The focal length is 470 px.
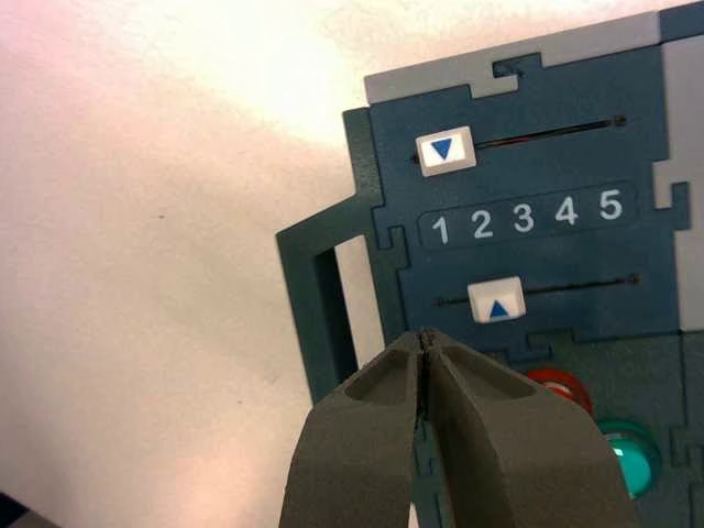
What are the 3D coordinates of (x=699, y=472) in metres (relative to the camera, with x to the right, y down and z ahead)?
(0.132, 0.080, 0.166)

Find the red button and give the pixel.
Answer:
[561,387]

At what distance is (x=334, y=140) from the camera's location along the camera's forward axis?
26.5 centimetres

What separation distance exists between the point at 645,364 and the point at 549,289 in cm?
4.5

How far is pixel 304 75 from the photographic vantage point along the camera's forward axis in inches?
10.30

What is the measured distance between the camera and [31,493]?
391 mm

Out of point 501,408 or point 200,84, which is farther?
point 200,84

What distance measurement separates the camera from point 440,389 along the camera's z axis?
0.368 feet

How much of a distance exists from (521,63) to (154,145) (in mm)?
227

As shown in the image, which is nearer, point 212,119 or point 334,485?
point 334,485

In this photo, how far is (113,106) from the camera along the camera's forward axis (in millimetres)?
297

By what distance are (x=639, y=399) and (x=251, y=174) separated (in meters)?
0.229

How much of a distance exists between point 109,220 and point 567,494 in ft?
1.042

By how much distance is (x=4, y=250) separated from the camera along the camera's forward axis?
344 mm

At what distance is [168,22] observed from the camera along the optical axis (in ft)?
0.907

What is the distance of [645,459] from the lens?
16.2 cm

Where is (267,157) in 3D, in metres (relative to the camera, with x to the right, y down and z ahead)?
(-0.048, -0.062, 0.278)

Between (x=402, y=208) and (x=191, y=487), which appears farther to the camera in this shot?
(x=191, y=487)
